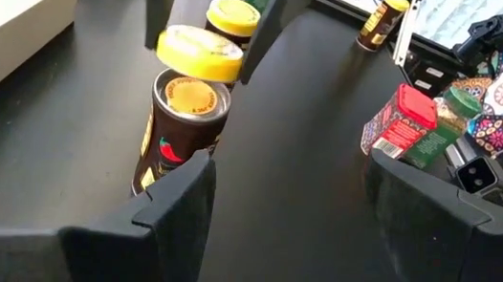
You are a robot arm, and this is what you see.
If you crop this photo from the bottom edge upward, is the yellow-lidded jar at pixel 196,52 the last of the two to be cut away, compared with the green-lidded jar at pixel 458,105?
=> yes
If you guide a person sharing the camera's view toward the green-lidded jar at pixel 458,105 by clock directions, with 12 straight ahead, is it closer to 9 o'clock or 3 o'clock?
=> 3 o'clock
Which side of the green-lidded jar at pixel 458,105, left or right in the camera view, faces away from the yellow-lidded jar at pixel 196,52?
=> right
